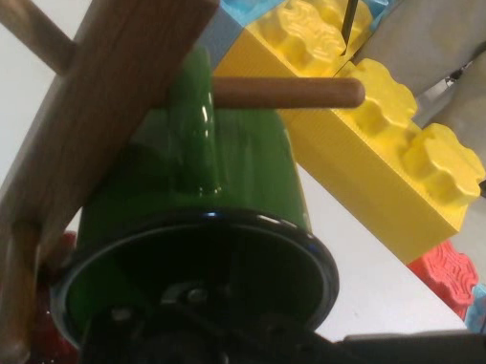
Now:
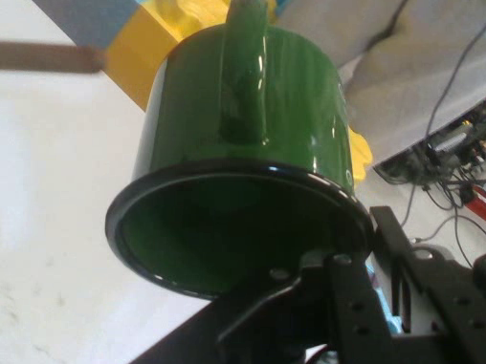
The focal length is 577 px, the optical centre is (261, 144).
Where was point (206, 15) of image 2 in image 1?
[308, 34]
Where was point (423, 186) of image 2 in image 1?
out of view
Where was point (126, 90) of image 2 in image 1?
hidden
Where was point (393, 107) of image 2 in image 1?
out of view
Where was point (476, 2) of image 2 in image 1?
out of view
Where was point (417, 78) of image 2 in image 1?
out of view
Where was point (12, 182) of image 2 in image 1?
hidden
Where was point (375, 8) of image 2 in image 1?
[482, 15]
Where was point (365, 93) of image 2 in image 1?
[473, 103]
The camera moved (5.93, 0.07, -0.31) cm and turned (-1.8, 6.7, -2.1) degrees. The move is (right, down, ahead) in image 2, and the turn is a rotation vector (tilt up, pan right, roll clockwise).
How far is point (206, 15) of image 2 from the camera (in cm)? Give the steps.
Same point in image 1: (308, 34)
Lens distortion: small
With the camera's turn undone = (308, 34) rotated by (1.8, -6.7, 2.1) degrees = (245, 16)
Shift in x = 245 - 206 = 39 px
Pixels from centre = 245 - 261 = -16 px
Depth = (focal length * move right - pixels from centre * move ahead) / shift = (577 * 5.93 - (-16) * (-0.31)) / 39 = (3421.61 - 4.96) / 39 = 3416.65 / 39 = 87.6 cm
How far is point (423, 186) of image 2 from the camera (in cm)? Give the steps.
Same point in image 1: out of view, so can't triangulate
Depth by eye ≈ 207.5 cm
